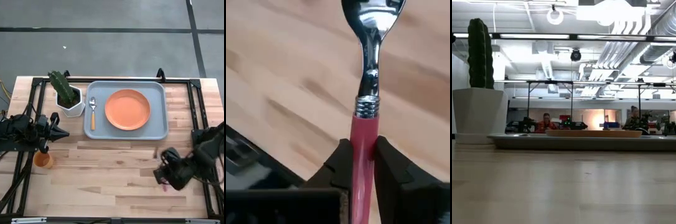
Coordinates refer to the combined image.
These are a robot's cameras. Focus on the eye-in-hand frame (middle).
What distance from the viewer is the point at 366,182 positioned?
96 millimetres

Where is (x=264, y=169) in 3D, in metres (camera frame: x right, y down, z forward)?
(-0.125, 0.099, 0.345)

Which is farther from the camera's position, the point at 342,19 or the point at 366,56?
the point at 342,19

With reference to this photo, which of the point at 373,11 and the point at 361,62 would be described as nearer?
the point at 373,11

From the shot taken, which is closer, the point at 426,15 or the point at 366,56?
the point at 366,56

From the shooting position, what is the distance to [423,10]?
8.29 inches

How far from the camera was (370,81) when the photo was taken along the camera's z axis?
0.305 feet

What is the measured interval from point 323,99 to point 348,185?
22.8 centimetres

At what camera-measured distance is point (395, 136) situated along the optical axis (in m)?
0.26

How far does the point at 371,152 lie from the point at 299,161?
0.25m

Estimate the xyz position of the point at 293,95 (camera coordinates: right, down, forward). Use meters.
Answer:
(-0.066, -0.025, 0.301)

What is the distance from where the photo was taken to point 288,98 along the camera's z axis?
305 mm

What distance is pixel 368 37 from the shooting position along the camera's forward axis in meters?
0.09

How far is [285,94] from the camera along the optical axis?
30.6 cm

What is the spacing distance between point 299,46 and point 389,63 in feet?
0.42

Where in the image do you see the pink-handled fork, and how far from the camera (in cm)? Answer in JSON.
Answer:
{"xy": [366, 93], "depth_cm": 9.3}

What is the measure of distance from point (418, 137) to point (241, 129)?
0.30 m

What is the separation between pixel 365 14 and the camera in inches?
3.56
